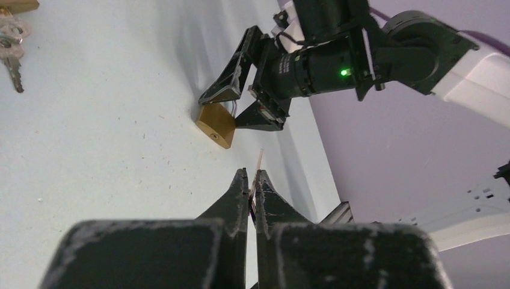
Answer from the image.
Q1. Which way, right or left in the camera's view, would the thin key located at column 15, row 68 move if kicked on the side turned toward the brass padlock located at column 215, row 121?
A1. left

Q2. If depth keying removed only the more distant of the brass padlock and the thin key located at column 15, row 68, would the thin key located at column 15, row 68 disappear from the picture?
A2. no

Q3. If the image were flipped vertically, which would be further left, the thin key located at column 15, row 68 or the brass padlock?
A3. the thin key

